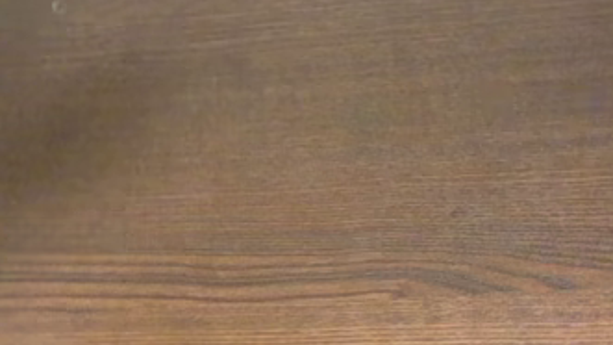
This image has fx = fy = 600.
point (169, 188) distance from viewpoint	39 centimetres
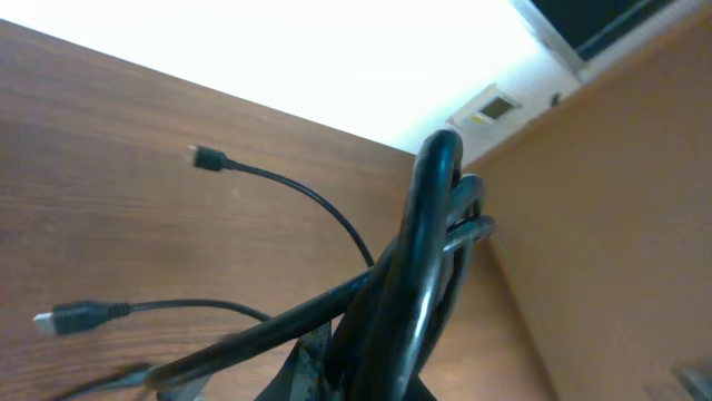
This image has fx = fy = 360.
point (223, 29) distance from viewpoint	51 centimetres
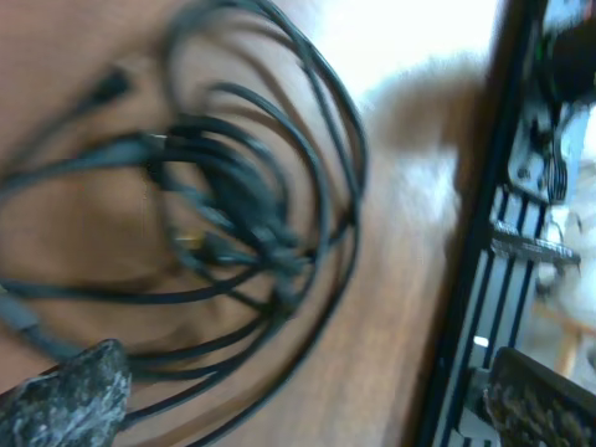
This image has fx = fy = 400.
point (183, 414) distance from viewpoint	23 centimetres
